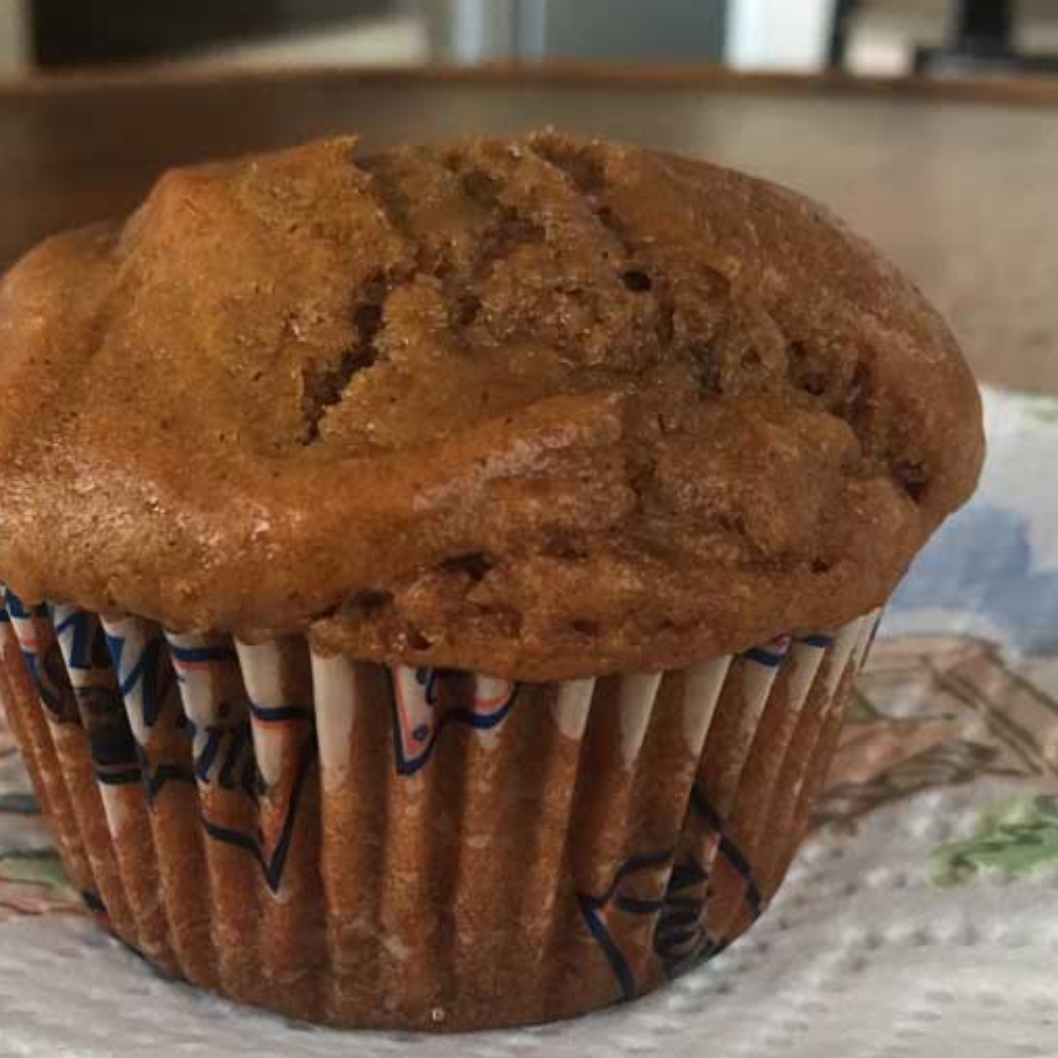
What's the z-distance of the pleated paper liner near x=415, y=809 from the camera? Measure in millimeters. 170 mm from the camera.
